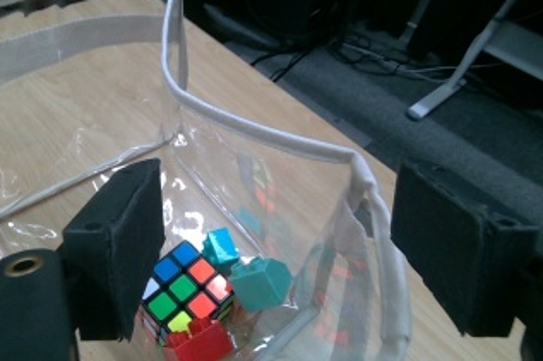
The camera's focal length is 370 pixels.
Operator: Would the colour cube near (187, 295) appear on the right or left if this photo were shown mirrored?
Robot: right
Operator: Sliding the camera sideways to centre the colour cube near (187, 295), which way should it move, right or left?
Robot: left
